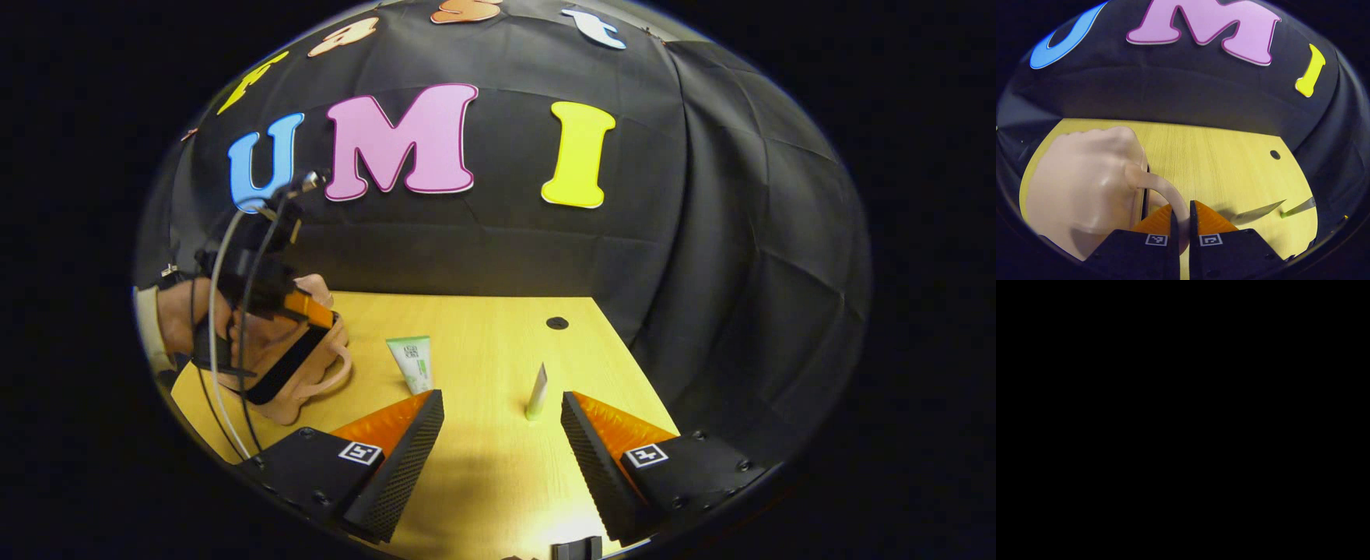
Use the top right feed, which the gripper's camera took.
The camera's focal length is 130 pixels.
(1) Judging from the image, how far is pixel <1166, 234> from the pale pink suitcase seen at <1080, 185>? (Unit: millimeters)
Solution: 119 mm
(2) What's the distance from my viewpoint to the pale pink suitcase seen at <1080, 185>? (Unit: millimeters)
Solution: 109 mm
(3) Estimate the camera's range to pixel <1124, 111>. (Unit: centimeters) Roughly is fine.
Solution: 39 cm
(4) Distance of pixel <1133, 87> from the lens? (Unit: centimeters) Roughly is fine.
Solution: 32 cm
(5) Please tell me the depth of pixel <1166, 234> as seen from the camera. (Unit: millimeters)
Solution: 70 mm
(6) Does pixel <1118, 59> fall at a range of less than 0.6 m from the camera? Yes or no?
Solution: yes
